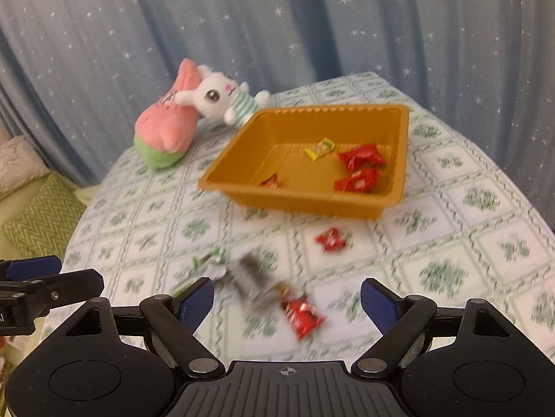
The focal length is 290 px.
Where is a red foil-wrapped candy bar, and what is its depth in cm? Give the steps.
Pixel: (302, 314)
Endpoints: (289, 322), (311, 305)
Size in the image = √((311 - 289)² + (322 - 305)²) = 28 px
Physical size ≈ 2.8 cm
Depth = focal length × physical size / size in the image = 290 × 2.8 / 28 = 29.0 cm
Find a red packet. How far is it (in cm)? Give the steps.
Pixel: (361, 156)
Endpoints: (342, 162), (379, 153)
Size in the image = √((379 - 342)² + (162 - 153)²) = 38 px
Physical size ≈ 5.7 cm
Depth = focal length × physical size / size in the image = 290 × 5.7 / 38 = 43.5 cm
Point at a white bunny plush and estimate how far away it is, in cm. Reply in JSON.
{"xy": [218, 97], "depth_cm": 55.0}
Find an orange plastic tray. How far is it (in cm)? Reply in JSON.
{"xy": [269, 145], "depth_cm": 52.2}
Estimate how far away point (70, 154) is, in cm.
114.3
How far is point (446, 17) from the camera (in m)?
0.575
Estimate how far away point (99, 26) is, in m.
0.679
